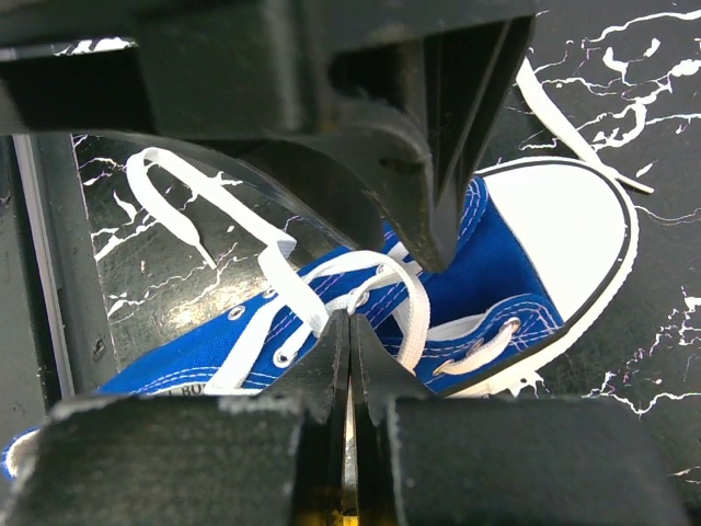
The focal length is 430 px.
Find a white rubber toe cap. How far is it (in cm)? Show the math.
Position in the image: (561, 208)
Edge pixels: (536, 160), (606, 278)
Size in the image = √((606 − 536)² + (278 − 160)²) = 137 px
True size ≈ 5.6 cm
Depth = focal length × true size ÷ size in the image = 430 × 5.6 ÷ 137 = 17.6 cm
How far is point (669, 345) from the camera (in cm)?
19.4
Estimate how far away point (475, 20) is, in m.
0.07
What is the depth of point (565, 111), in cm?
22.2
